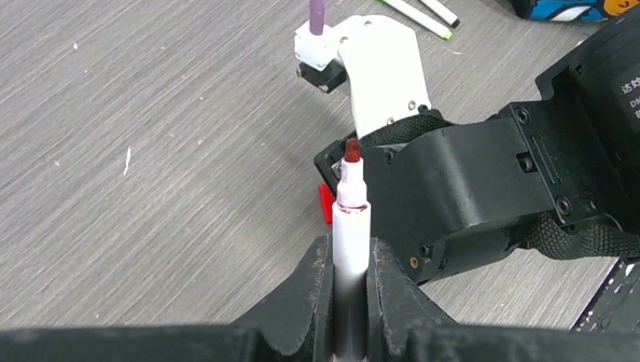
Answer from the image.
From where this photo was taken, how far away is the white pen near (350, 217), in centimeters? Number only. 10.6
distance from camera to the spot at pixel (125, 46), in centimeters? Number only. 43.9
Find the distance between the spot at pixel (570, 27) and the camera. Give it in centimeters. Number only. 47.5
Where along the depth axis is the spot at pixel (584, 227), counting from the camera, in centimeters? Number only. 16.3
